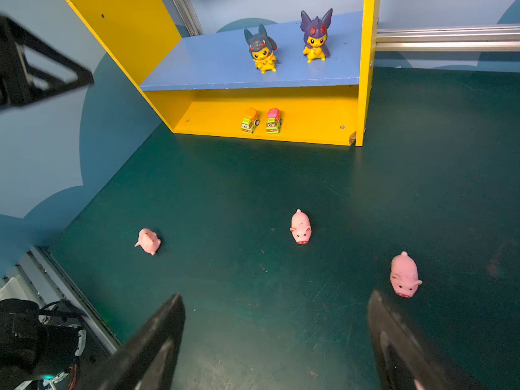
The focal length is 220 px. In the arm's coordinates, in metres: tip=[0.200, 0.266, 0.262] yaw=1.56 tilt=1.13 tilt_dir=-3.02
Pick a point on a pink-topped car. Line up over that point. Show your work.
Pink-topped car: pixel (274, 120)
Where the gripper would land: (321, 344)
Error right in the image ≈ -0.049 m
Error up in the image ≈ 0.387 m
Image right, in the arm's axes = (cos(yaw), sin(yaw)) = (cos(1.56), sin(1.56)) = (0.011, 1.000)
Image up, in the arm's axes = (-sin(yaw), cos(yaw)) = (-1.000, 0.011)
Move = error right × image right + error up × image up = -0.049 × (0.011, 1.000) + 0.387 × (-1.000, 0.011) = (-0.388, -0.045) m
Goal = tip + move = (0.200, 0.266) + (-0.388, -0.045) = (-0.188, 0.221) m
Distance to move = √((-0.388)² + (-0.045)²) = 0.391 m
Lined up before moving (within 0.02 m)? 0.391 ≥ 0.02, so no
